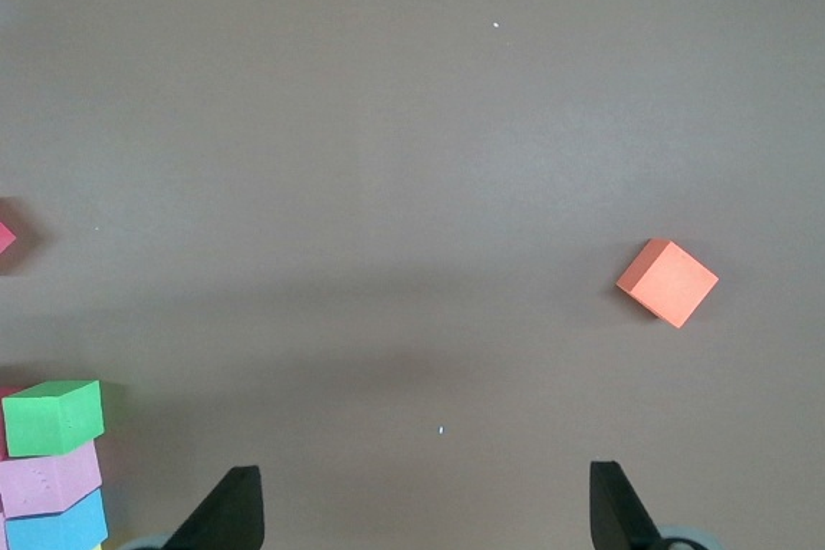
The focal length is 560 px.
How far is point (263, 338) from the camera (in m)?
0.603
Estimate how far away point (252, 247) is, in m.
0.594
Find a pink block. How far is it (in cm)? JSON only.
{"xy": [43, 484], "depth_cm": 56.5}
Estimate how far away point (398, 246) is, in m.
0.589
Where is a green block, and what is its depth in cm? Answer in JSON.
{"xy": [52, 418], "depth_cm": 55.9}
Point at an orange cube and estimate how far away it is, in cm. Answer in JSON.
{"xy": [666, 279], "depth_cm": 52.8}
